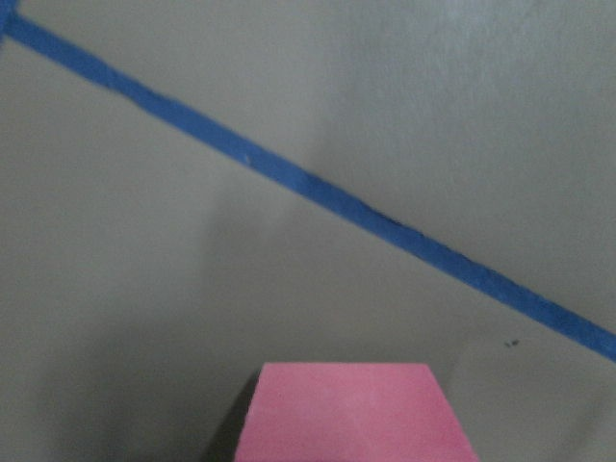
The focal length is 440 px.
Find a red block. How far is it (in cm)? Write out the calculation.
Pixel: (315, 411)
Opposite edges: (248, 412), (452, 412)
Apparent span = 452 − 248 = 204 px
Physical span ≈ 6.0 cm
Depth = focal length × physical span ÷ apparent span = 440 × 6.0 ÷ 204 = 12.9 cm
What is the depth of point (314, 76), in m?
0.174
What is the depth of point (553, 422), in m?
0.183
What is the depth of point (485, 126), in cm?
17.4
